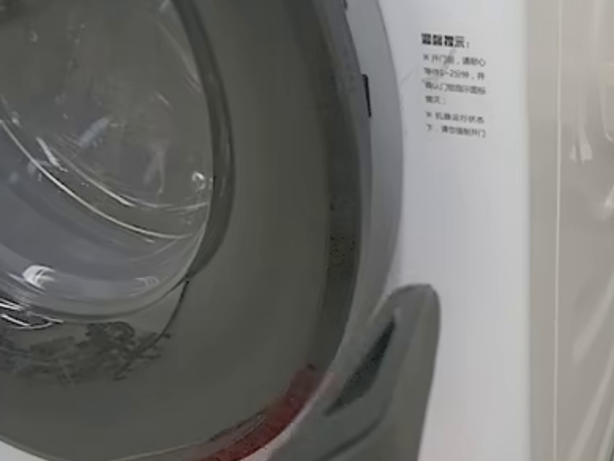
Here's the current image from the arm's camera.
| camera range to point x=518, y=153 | 33.7cm |
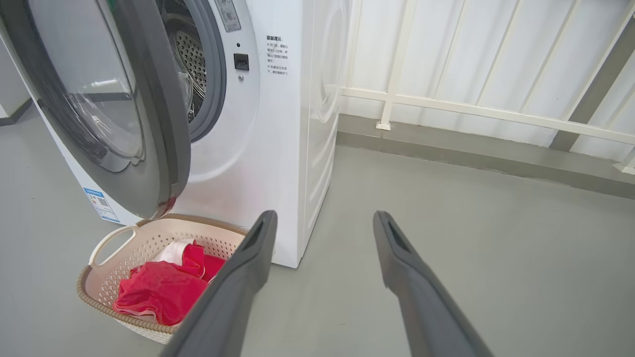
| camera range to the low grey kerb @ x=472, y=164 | 110.0cm |
